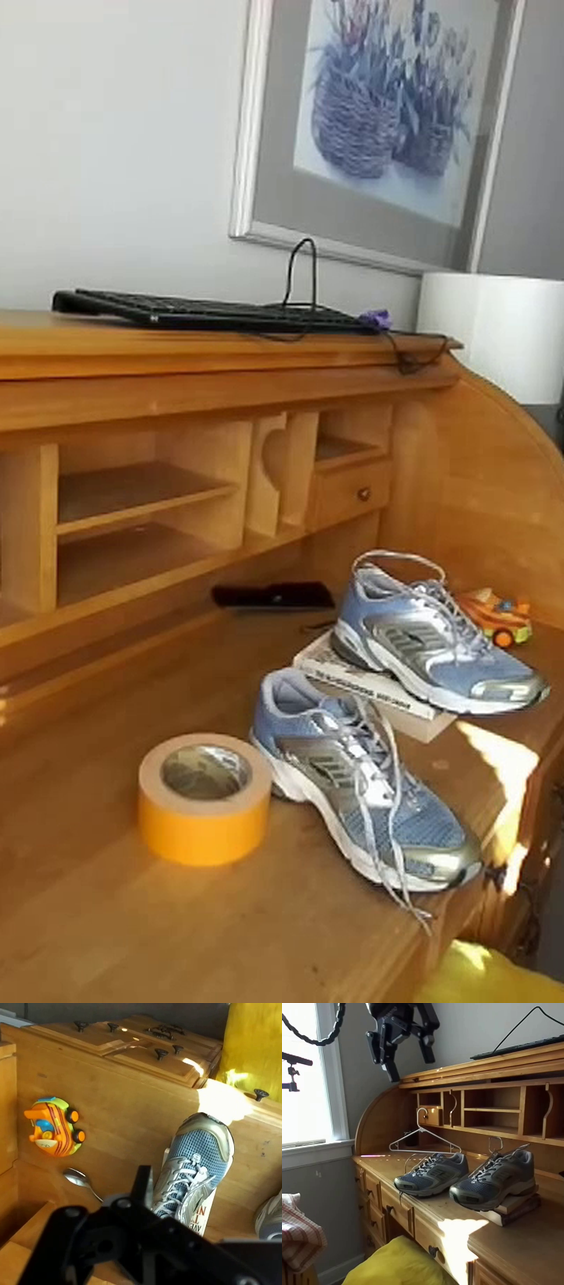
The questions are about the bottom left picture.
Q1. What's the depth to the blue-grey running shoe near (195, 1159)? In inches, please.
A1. 17.1

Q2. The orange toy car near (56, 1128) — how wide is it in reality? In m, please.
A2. 0.085

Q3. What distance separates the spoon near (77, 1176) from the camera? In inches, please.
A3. 24.9

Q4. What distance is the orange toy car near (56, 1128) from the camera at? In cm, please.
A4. 54.6

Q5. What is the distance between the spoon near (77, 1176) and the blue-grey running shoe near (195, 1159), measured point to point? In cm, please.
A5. 31.8

